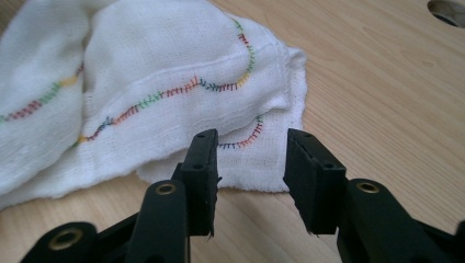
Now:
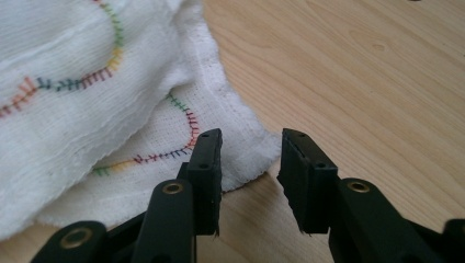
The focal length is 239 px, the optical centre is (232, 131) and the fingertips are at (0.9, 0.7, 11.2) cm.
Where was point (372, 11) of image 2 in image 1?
[422, 35]
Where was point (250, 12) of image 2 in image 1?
[317, 35]
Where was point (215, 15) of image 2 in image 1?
[290, 36]
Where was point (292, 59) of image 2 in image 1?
[350, 70]
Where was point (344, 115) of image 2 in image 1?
[395, 113]
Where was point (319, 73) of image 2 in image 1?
[373, 81]
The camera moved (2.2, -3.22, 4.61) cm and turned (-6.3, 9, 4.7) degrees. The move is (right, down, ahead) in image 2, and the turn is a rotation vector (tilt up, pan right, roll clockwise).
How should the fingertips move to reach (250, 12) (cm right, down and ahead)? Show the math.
Match in image 1: (317, 35)
Lens distortion: small
Without the rotation = (317, 35) rotated by (6.3, -9, -4.7) degrees = (271, 2)
Disparity in x = 271 − 250 = 21 px
Pixels from centre = 271 − 232 = 39 px
Depth = (focal length × move right − pixels from centre × move ahead) / disparity = (239 × 2.2 − 39 × 4.61) / 21 = (525.8 − 179.79) / 21 = 346.01 / 21 = 16.5 cm
Right of the camera = (x − centre x) × depth / focal length = (250 − 232) × 16.5 / 239 = 1.2 cm
Down from the camera = (y − centre y) × depth / focal length = (12 − 131) × 16.5 / 239 = -8.2 cm
Offset = (right, down, depth) − fingertips = (1.2, -8.2, 16.5) − (0.9, 0.7, 11.2) = (0.3, -8.9, 5.3) cm
Between the fingers? no
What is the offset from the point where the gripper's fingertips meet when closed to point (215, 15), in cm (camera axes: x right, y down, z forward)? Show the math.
Match in image 1: (290, 36)
Lens distortion: small
Without the rotation = (290, 36) rotated by (6.3, -9, -4.7) degrees = (244, 4)
Disparity in x = 244 − 215 = 29 px
Pixels from centre = 244 − 232 = 12 px
Depth = (focal length × move right − pixels from centre × move ahead) / disparity = (239 × 2.2 − 12 × 4.61) / 29 = (525.8 − 55.32) / 29 = 470.48 / 29 = 16.2 cm
Right of the camera = (x − centre x) × depth / focal length = (215 − 232) × 16.2 / 239 = -1.2 cm
Down from the camera = (y − centre y) × depth / focal length = (15 − 131) × 16.2 / 239 = -7.9 cm
Offset = (right, down, depth) − fingertips = (-1.2, -7.9, 16.2) − (0.9, 0.7, 11.2) = (-2.1, -8.6, 5.0) cm
Between the fingers? no
